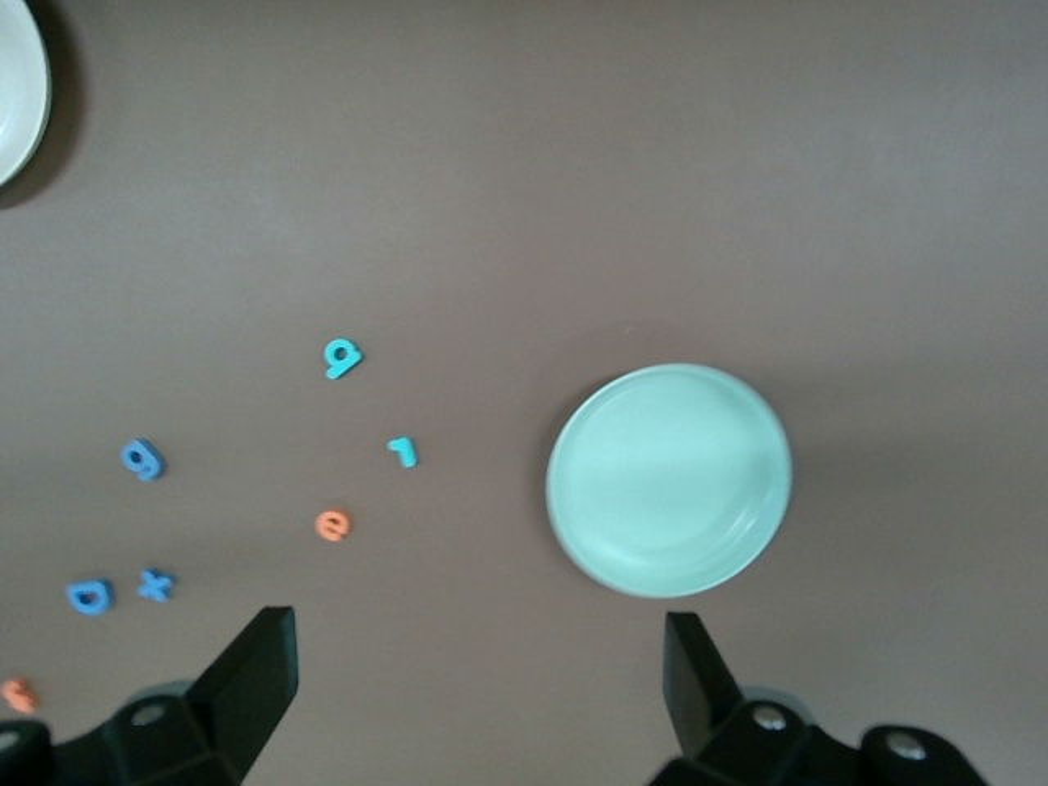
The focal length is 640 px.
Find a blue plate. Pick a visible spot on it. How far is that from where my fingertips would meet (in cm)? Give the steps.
Where the fingertips would meet: at (486, 626), depth ~ 16.4 cm
Blue plate: at (667, 478), depth ~ 53.8 cm
Ahead = object depth - fingertip depth = 53.8 - 16.4 = 37.4 cm
Right of the fingertips ~ 12.9 cm
Down from the fingertips ~ 1.1 cm
Total distance = sqrt(ahead**2 + right**2 + down**2) = sqrt(37.4**2 + 12.9**2 + 1.1**2) = 39.6 cm
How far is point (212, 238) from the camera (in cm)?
50.2
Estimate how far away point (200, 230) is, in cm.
50.1
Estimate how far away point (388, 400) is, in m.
0.526
